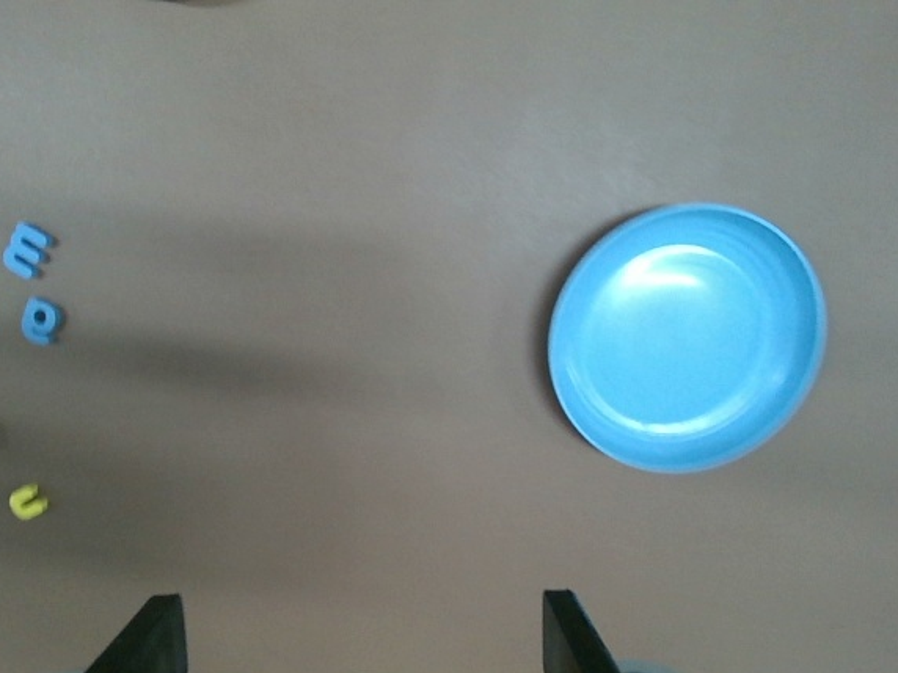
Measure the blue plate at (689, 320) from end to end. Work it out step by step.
Physical span ≈ 19.7 cm
Opposite edges: (550, 338), (824, 338)
Span in the image = 824 − 550 = 274 px
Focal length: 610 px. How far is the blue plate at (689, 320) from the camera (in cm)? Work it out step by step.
Depth = focal length × physical span / span in the image = 610 × 19.7 / 274 = 43.9 cm
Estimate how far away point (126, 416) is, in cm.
48.1
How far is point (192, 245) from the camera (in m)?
0.446
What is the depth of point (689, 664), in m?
0.529
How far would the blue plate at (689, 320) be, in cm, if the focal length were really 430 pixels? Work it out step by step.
Depth = focal length × physical span / span in the image = 430 × 19.7 / 274 = 30.9 cm
